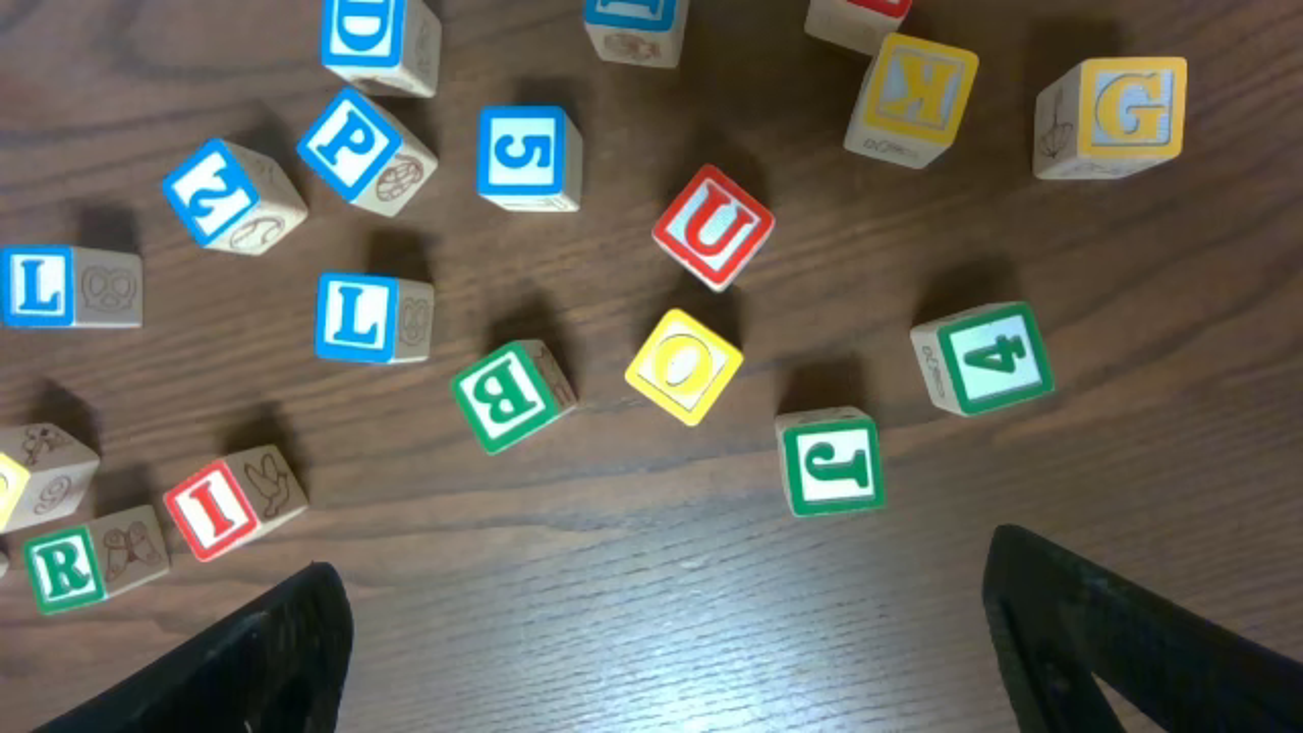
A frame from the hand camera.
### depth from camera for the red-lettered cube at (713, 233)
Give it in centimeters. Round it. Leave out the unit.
22

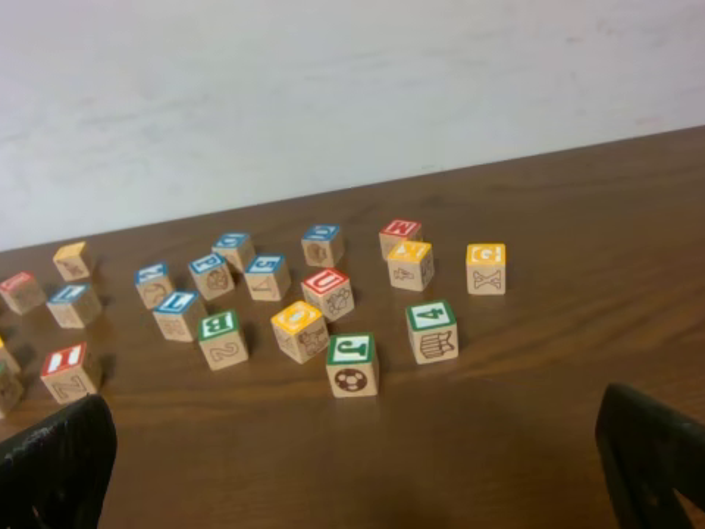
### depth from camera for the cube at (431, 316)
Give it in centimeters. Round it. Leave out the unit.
33

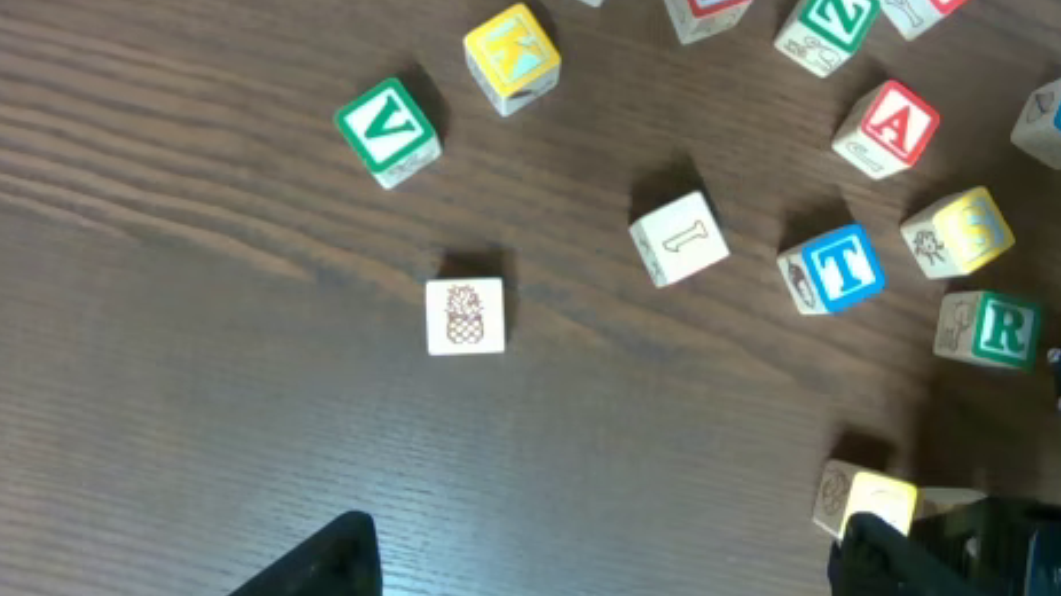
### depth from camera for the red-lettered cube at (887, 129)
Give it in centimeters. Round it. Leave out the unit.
32

